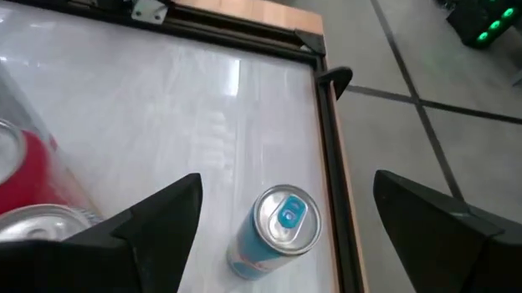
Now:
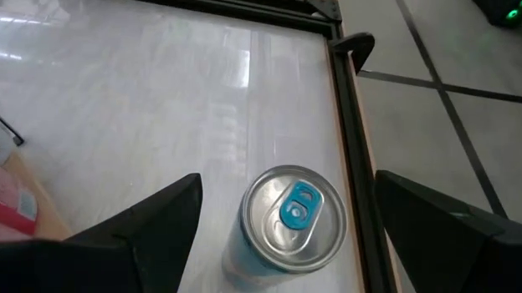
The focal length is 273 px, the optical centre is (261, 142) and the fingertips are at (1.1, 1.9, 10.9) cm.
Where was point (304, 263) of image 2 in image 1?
[295, 249]
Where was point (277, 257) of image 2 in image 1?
[276, 245]
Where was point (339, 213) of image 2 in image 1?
[317, 217]
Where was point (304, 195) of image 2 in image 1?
[294, 205]
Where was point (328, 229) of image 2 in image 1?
[309, 227]
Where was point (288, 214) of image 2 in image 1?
[283, 218]
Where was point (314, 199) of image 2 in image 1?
[301, 208]
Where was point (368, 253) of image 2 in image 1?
[341, 247]
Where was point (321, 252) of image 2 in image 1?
[305, 242]
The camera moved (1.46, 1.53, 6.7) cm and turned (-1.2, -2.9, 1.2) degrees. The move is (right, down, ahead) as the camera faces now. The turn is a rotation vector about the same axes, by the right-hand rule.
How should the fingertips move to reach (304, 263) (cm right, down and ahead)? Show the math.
Match in image 1: (295, 249)
Lens distortion: small
Corrected for the turn = (295, 249) rotated by (1.2, 2.9, -1.2) degrees = (311, 242)
Parallax in y = 242 - 263 = -21 px
Pixels from centre = 242 - 142 = 100 px
Depth = (focal length * move down - pixels from centre * move ahead) / parallax = (273 * 1.53 - 100 * 6.7) / (-21) = (417.69 - 670) / (-21) = -252.31 / (-21) = 12.0 cm
Right of the camera = (x - centre x) * depth / focal length = (304 - 261) * 12.0 / 273 = 1.9 cm
Down from the camera = (y - centre y) * depth / focal length = (263 - 142) * 12.0 / 273 = 5.3 cm
Offset = (right, down, depth) - fingertips = (1.9, 5.3, 12.0) - (1.1, 1.9, 10.9) = (0.8, 3.4, 1.1) cm
Between the fingers? no
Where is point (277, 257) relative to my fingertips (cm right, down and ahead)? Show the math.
Match in image 1: (276, 245)
Lens distortion: small
Corrected for the turn = (276, 245) rotated by (1.2, 2.9, -1.2) degrees = (292, 238)
Parallax in y = 238 - 257 = -19 px
Pixels from centre = 238 - 142 = 96 px
Depth = (focal length * move down - pixels from centre * move ahead) / parallax = (273 * 1.53 - 96 * 6.7) / (-19) = (417.69 - 643.2) / (-19) = -225.51 / (-19) = 11.9 cm
Right of the camera = (x - centre x) * depth / focal length = (277 - 261) * 11.9 / 273 = 0.7 cm
Down from the camera = (y - centre y) * depth / focal length = (257 - 142) * 11.9 / 273 = 5.0 cm
Offset = (right, down, depth) - fingertips = (0.7, 5.0, 11.9) - (1.1, 1.9, 10.9) = (-0.4, 3.1, 1.0) cm
Between the fingers? no
